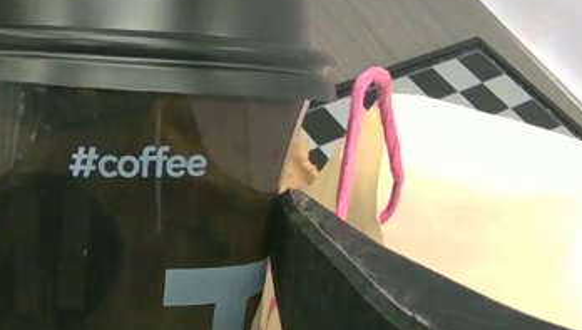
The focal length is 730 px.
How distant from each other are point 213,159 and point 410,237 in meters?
0.24

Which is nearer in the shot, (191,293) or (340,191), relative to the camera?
(191,293)

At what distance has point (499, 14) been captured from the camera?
0.89m

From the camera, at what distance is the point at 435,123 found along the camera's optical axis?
0.30 metres

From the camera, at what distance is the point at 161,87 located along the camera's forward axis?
0.347 feet

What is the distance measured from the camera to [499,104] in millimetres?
737

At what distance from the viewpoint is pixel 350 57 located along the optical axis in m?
0.74

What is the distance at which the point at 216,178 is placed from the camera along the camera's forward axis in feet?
0.39

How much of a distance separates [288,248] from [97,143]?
0.140 feet

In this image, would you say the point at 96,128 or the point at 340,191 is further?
the point at 340,191

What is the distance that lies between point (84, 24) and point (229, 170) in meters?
0.03

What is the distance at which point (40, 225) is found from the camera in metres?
0.11

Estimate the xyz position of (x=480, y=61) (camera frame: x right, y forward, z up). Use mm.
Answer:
(183, 775, 105)

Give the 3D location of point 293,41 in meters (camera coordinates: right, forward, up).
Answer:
(0.000, 0.129, 0.022)

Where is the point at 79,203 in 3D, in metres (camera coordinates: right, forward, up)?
(-0.033, 0.111, -0.006)

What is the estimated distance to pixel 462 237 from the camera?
0.34 m

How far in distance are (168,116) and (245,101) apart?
0.045ft

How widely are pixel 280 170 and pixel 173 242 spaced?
2.7 centimetres

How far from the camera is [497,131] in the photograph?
1.016 feet

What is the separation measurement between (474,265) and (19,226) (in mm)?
268
